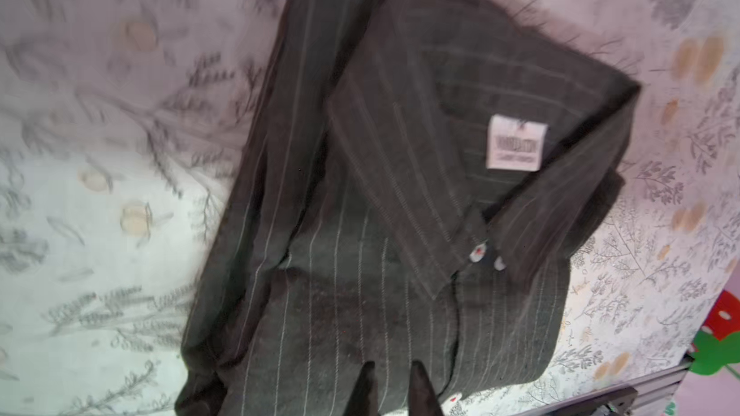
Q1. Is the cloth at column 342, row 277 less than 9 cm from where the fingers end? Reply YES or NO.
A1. YES

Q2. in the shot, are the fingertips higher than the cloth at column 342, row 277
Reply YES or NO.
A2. NO

